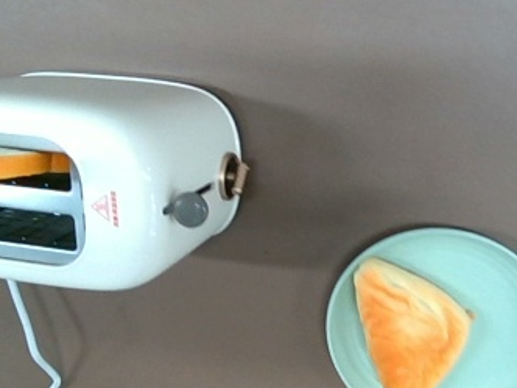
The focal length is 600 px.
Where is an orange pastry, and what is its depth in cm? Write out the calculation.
Location: (408, 328)
Opposite edges: (355, 293), (450, 369)
Size in pixels = √((450 − 355)² + (369 − 293)²) = 122 px
Physical size ≈ 10.7 cm
Distance from the camera = focal length × physical size ÷ size in pixels = 600 × 10.7 ÷ 122 = 52.6 cm
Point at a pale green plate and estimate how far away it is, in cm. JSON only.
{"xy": [513, 346], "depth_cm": 52.2}
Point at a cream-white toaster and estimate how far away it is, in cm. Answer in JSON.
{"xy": [55, 184], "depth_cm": 40.2}
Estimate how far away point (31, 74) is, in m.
0.526
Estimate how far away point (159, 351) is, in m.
0.608
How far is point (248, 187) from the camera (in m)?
0.534
